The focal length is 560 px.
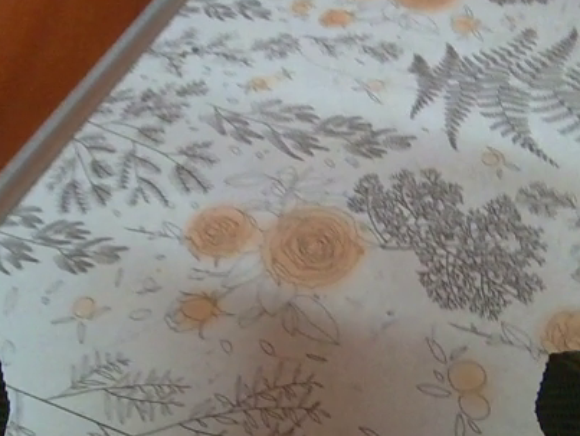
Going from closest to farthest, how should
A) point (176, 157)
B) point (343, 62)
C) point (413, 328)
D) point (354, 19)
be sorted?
point (413, 328) < point (176, 157) < point (343, 62) < point (354, 19)

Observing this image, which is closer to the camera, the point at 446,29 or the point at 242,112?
the point at 242,112

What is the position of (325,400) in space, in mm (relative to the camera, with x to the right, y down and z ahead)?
(12, 63, 199)

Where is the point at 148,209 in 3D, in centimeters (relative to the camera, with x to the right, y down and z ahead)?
(-6.6, -0.4, 26.0)

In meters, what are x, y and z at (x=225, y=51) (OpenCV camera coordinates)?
(-0.038, -0.099, 0.327)

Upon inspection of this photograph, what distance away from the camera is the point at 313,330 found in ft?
0.70

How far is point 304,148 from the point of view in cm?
27.2

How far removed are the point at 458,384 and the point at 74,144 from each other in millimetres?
220

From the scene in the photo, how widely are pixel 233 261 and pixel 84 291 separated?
6.5 cm

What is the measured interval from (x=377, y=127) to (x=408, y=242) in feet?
0.22

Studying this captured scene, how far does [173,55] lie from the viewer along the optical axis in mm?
330

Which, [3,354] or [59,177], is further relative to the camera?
[59,177]

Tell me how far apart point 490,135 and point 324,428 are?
0.15 m

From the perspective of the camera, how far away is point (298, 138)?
0.28 metres

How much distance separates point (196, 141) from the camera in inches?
11.16

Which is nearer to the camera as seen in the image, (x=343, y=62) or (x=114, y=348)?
(x=114, y=348)

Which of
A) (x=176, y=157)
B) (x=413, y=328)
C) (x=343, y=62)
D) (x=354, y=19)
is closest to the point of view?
(x=413, y=328)

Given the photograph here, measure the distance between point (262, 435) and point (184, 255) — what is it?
83mm

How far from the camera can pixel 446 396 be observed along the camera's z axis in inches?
7.69

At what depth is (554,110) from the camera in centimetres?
26.8

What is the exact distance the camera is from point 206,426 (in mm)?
198

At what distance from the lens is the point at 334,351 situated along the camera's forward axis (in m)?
0.21

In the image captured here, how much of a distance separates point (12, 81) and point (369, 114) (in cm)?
21.8
